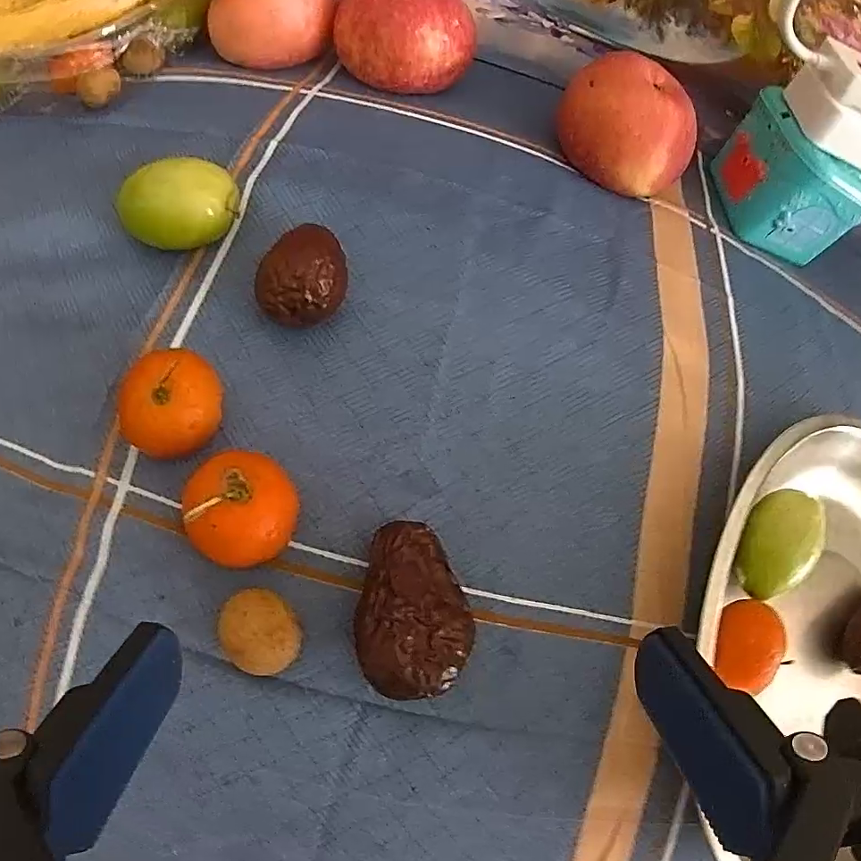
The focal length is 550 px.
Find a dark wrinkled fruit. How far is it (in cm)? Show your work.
Pixel: (413, 624)
Edge pixels: (354, 610), (472, 610)
Size in pixels = 472 - 354 = 118 px
Actual size ≈ 3.4 cm
Depth = focal length × actual size / size in pixels = 550 × 3.4 / 118 = 15.8 cm
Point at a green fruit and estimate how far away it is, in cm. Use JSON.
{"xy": [176, 201], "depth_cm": 17.6}
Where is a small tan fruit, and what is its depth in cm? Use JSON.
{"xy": [261, 631], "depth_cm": 14.7}
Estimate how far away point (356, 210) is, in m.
0.211
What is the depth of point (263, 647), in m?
0.147
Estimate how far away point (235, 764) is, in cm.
15.1
